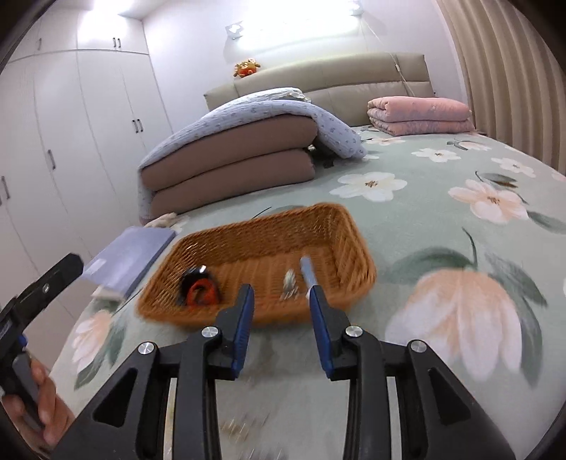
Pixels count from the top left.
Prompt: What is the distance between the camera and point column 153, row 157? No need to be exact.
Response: I'd say 63cm.

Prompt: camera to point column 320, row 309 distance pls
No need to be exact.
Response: About 10cm from the camera.

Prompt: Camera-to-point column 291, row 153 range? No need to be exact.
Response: Roughly 64cm.

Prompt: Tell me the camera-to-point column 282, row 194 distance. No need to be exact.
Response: Approximately 59cm.

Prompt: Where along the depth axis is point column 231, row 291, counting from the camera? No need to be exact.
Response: Approximately 29cm.

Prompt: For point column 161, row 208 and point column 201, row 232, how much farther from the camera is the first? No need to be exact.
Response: Around 34cm, I think.

